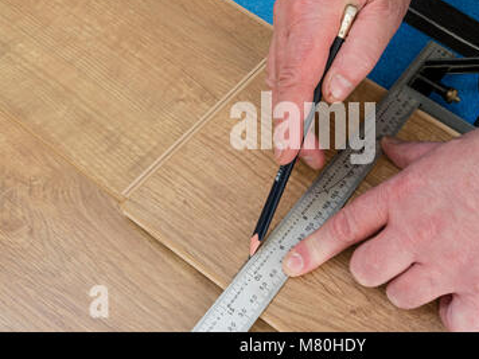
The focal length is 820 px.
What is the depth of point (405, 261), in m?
0.558
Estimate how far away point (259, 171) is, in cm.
60.1
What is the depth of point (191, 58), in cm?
65.3
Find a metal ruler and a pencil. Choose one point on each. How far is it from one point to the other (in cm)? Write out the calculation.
Metal ruler: pixel (310, 213), depth ≈ 59.0 cm
Pencil: pixel (307, 124), depth ≈ 59.3 cm
Offset in the image plane ≈ 6.4 cm
Depth offset = 59.3 - 59.0 = 0.3 cm
Total distance = sqrt(offset in the image plane^2 + depth offset^2) = sqrt(6.4^2 + 0.3^2) = 6.4 cm
